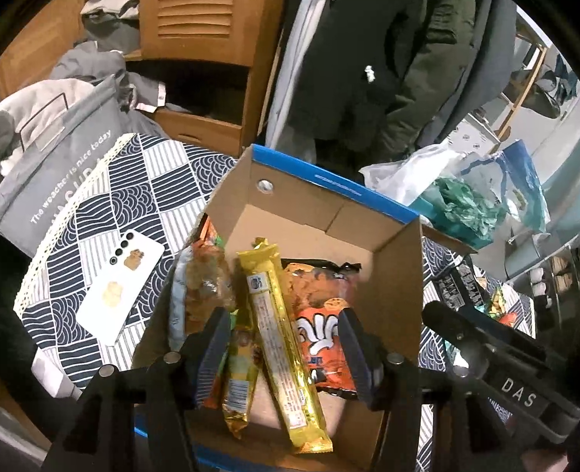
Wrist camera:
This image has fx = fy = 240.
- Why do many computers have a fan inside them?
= The fan moves air to carry heat away from parts such as the processor.
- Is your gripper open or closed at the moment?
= It's open.
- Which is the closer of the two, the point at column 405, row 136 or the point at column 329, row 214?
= point at column 329, row 214
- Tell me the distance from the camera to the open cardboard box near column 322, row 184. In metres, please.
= 0.277
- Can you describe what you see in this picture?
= An open cardboard box holding several colourful snack packets sits on a black and white patterned cloth, with clothes and plastic bags around it and black gripper jaws in front.
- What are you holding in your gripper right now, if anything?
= Nothing.
